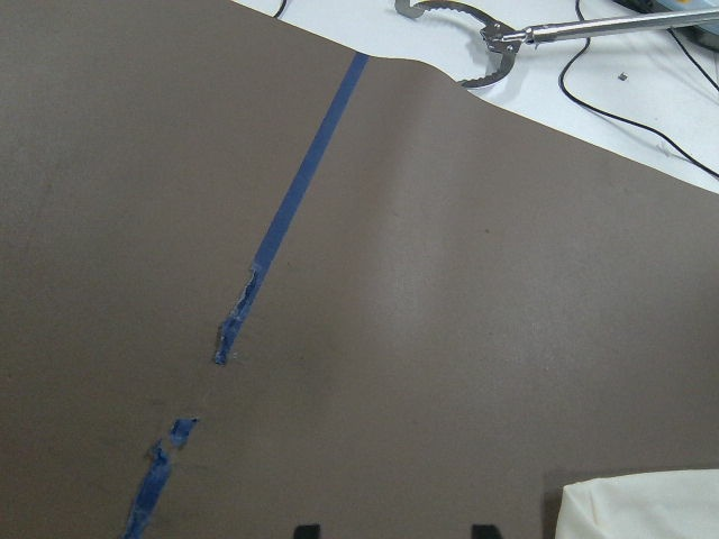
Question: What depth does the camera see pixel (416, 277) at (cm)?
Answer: Approximately 30.3 cm

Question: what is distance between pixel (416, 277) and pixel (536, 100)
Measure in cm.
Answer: Approximately 35.8 cm

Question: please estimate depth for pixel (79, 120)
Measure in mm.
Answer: Approximately 306 mm

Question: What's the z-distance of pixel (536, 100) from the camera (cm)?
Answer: Approximately 56.3 cm

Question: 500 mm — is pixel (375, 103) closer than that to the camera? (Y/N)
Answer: Y

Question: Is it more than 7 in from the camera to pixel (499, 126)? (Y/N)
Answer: Y

